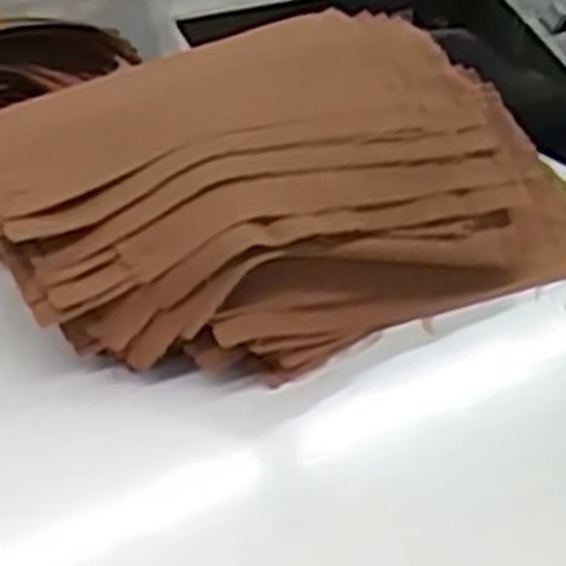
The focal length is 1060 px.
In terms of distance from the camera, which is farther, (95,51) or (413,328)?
(95,51)

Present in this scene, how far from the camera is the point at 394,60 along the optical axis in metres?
0.54

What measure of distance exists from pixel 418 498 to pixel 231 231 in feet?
0.49

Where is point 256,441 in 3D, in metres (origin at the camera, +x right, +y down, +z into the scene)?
(-0.011, 0.069, 0.455)

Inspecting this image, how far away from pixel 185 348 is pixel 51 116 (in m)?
0.15

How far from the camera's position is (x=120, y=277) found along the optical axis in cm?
44.6

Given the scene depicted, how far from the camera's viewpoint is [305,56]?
0.53m

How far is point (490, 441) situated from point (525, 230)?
0.359 ft

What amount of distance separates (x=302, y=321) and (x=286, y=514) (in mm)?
92

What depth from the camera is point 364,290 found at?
47.3cm

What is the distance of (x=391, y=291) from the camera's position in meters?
0.48

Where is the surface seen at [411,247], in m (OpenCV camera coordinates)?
(0.059, -0.016, 0.484)

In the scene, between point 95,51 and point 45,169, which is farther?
point 95,51

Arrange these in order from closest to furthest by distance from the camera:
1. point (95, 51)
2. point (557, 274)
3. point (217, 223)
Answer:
point (217, 223), point (557, 274), point (95, 51)

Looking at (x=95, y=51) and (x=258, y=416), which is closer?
(x=258, y=416)

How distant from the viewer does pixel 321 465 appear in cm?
46.6

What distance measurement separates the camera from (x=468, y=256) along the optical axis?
497 mm

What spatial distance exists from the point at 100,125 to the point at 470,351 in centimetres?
20.0

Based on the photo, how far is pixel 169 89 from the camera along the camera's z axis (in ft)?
1.64

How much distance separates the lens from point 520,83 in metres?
1.06

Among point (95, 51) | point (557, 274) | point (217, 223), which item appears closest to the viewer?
point (217, 223)

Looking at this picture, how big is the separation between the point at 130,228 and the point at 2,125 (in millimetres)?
104

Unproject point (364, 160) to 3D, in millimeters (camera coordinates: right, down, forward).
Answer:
(37, -56, 491)
